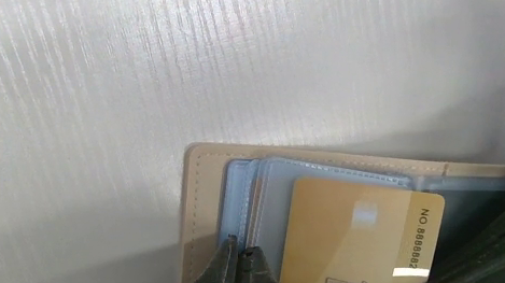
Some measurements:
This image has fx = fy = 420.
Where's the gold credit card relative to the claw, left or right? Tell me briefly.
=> It's right for the gold credit card.
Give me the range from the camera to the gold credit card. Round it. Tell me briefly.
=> I'd estimate 15 centimetres.
